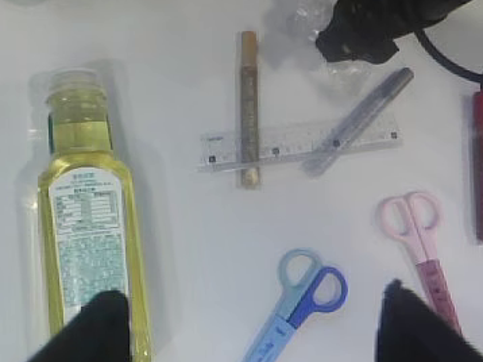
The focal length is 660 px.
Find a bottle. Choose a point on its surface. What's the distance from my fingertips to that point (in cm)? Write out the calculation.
Where the fingertips would meet: pixel (256, 335), depth ≈ 12.0 cm
Bottle: pixel (87, 224), depth ≈ 40.8 cm
Ahead = object depth - fingertip depth = 40.8 - 12.0 = 28.8 cm
Right of the fingertips ≈ -9.8 cm
Down from the fingertips ≈ 0.8 cm
Straight-line distance = √(ahead² + right² + down²) = √(28.8² + (-9.8)² + 0.8²) = 30.4 cm
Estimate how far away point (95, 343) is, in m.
0.096
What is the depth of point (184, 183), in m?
0.493
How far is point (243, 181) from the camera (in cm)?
50.0
